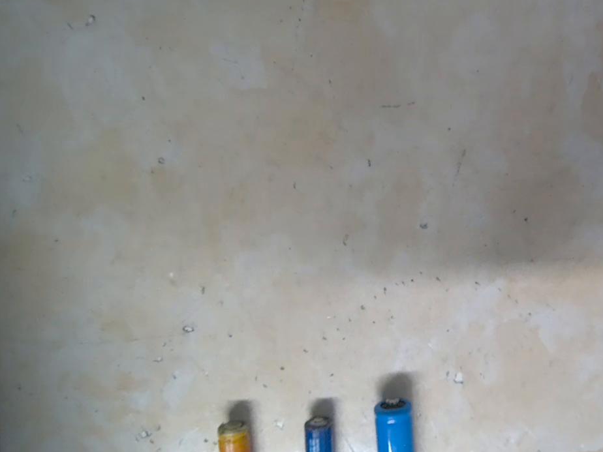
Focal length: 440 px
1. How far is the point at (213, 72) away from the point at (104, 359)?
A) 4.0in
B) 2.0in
A)
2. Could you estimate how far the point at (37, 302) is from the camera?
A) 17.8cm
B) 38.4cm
A)
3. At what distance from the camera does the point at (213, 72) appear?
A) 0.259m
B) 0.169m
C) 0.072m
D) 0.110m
B)
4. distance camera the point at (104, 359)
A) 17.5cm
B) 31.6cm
A)
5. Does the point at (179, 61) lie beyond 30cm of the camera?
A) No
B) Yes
A)
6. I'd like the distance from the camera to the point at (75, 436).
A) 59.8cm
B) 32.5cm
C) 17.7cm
C)
